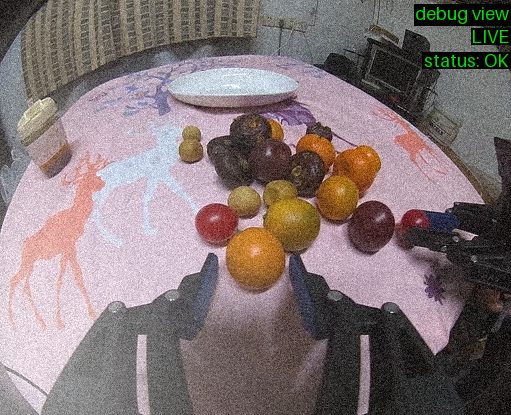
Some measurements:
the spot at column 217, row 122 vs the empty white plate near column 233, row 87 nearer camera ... The spot at column 217, row 122.
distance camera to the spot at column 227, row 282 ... 127 mm.
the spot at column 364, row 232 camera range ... 127 mm.
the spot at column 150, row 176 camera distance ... 187 mm.
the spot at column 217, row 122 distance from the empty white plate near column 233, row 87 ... 182 mm.
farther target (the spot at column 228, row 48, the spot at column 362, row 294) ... The spot at column 228, row 48.
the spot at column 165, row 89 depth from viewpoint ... 368 mm.
